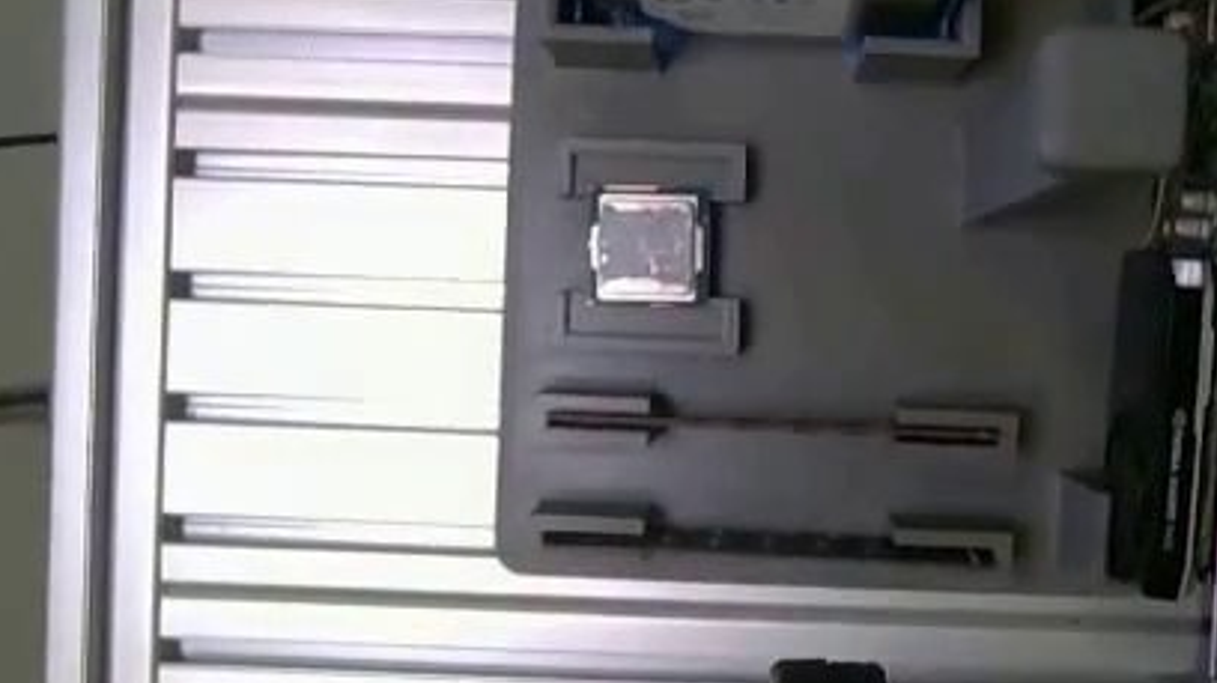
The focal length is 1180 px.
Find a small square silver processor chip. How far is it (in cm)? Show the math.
Location: (648, 234)
Edge pixels: (592, 249), (705, 249)
Size in pixels = 705 - 592 = 113 px
Real size ≈ 3.4 cm
Depth = focal length · real size / size in pixels = 1180 · 3.4 / 113 = 35.5 cm
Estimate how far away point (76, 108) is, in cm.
37.3
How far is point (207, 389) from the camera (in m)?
0.377
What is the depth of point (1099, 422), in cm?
37.0
